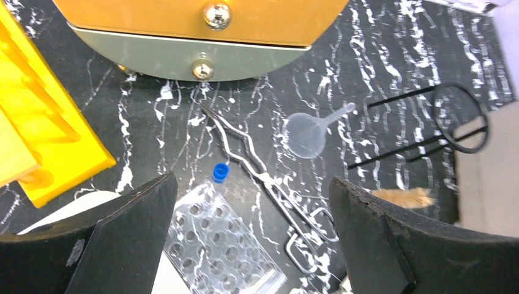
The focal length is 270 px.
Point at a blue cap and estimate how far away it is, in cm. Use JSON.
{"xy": [220, 171], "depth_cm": 31.1}
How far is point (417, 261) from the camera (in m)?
0.069
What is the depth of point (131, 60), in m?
0.252
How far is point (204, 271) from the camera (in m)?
0.279
